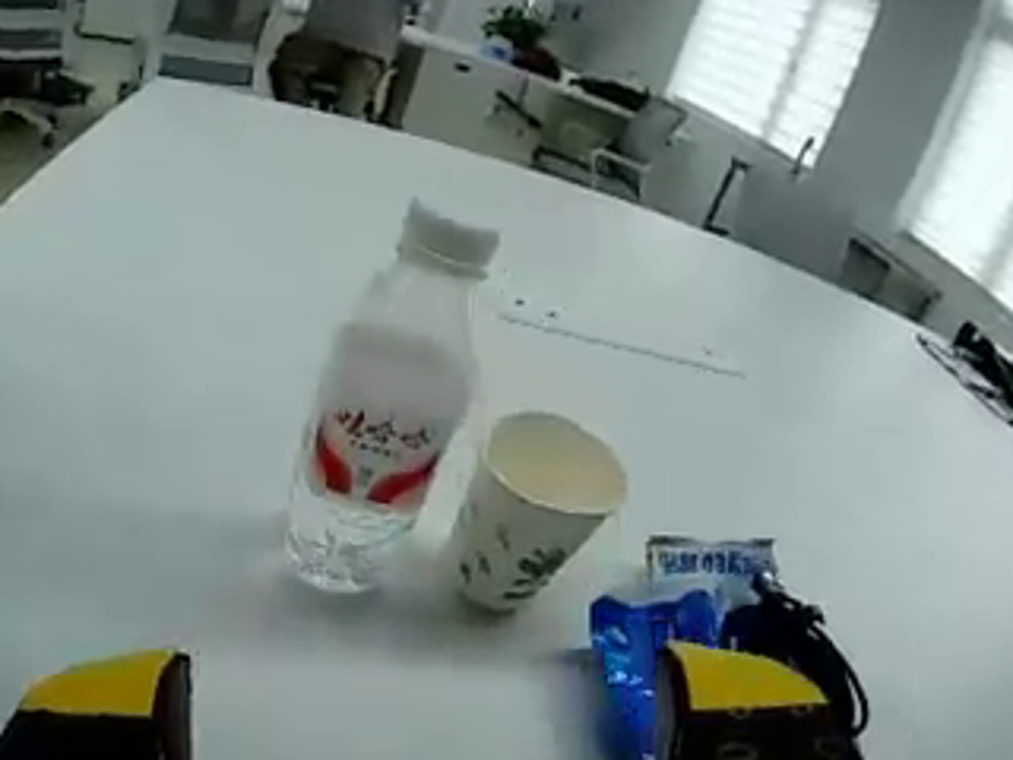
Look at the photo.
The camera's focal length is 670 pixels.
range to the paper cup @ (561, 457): 30.6 cm
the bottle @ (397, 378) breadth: 5.1 cm
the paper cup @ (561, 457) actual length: 9.1 cm
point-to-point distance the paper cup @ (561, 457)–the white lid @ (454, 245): 13.4 cm
